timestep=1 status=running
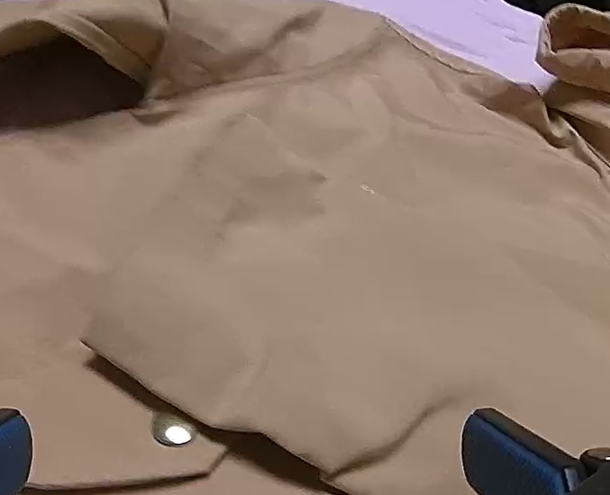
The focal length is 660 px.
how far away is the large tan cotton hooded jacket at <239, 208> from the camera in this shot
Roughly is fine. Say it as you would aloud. twenty-nine centimetres
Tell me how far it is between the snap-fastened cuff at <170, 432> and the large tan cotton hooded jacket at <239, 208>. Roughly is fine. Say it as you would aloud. eleven centimetres
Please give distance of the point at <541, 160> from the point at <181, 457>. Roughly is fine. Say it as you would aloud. twenty-eight centimetres
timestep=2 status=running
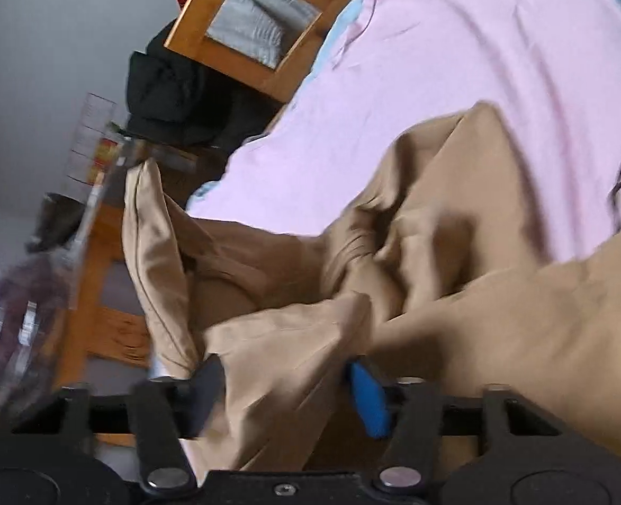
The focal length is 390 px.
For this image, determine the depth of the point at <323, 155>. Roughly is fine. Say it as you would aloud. forty-nine centimetres
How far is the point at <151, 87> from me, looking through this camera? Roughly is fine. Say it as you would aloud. ninety-two centimetres
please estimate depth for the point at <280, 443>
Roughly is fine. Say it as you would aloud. twelve centimetres
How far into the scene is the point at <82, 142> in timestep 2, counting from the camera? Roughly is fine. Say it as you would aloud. two hundred fifty-one centimetres
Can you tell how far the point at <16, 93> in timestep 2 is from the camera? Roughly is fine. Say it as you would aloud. two hundred six centimetres
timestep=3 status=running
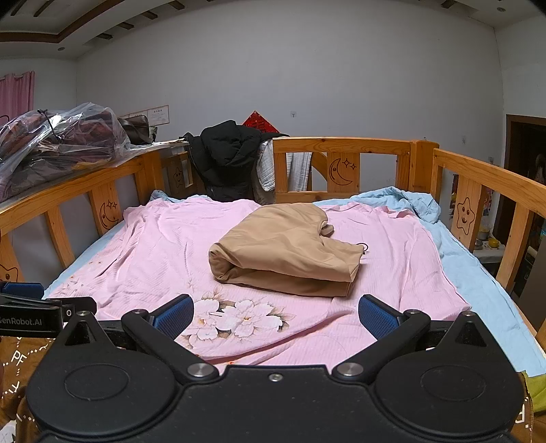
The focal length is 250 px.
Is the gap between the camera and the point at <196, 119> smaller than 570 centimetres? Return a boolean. true
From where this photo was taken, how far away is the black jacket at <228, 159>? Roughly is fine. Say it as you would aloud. one hundred twelve centimetres
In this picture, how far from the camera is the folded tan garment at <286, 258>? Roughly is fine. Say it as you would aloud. forty-three centimetres
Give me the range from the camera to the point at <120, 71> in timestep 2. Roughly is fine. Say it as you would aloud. two hundred twelve centimetres
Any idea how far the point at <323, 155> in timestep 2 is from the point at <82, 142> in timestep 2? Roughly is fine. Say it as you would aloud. two hundred seventy-three centimetres
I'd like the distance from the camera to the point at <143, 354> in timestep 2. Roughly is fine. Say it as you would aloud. eighty centimetres
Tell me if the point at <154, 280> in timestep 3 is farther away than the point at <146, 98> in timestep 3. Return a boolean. false
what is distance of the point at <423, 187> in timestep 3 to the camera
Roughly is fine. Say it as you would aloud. seventy-nine centimetres
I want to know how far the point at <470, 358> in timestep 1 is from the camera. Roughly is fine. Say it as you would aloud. twenty-six centimetres
